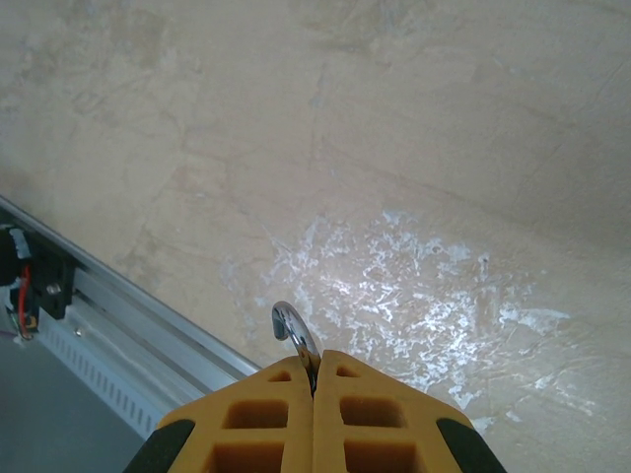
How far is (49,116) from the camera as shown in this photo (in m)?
0.380

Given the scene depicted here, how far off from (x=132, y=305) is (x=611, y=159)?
0.350 metres

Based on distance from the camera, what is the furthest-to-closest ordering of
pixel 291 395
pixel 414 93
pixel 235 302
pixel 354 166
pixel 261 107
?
pixel 235 302 → pixel 261 107 → pixel 354 166 → pixel 414 93 → pixel 291 395

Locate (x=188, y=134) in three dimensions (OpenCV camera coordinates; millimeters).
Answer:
(-94, -74, 282)

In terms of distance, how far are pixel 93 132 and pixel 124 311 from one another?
0.538ft

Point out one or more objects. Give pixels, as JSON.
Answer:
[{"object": "padlock", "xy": [290, 327]}]

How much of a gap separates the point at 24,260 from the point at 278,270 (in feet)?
1.053

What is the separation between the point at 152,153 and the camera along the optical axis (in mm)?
304

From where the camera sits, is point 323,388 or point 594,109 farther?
point 594,109

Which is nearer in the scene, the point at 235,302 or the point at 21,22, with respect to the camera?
the point at 235,302

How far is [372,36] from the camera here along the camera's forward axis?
0.205 meters

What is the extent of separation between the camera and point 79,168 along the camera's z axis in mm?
360

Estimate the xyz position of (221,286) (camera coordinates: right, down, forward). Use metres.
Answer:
(-0.069, 0.037, 0.279)

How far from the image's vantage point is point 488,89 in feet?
0.587

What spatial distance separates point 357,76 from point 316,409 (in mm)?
187

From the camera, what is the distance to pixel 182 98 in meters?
0.281

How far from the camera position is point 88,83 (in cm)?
34.1

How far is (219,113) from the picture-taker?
265 millimetres
